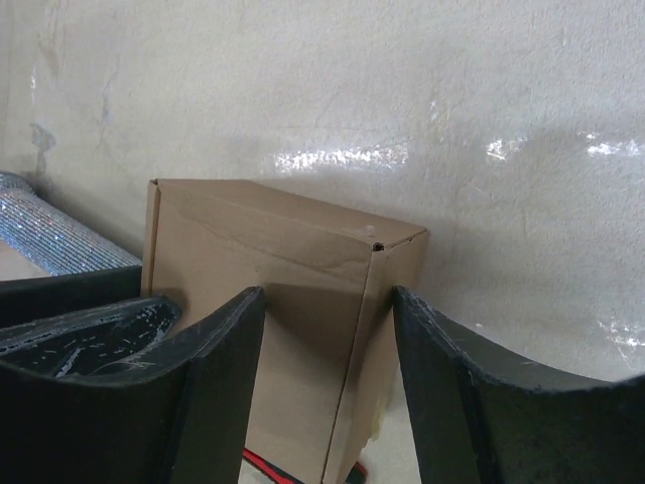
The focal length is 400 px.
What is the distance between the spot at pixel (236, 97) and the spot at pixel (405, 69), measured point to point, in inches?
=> 3.7 in
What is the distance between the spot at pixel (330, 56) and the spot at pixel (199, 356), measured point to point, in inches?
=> 6.1 in
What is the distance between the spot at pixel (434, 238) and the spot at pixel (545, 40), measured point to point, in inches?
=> 3.4 in
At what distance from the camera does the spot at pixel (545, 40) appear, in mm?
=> 147 mm
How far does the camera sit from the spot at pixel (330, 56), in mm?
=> 186 mm
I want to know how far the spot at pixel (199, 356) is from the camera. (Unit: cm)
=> 8.3 cm
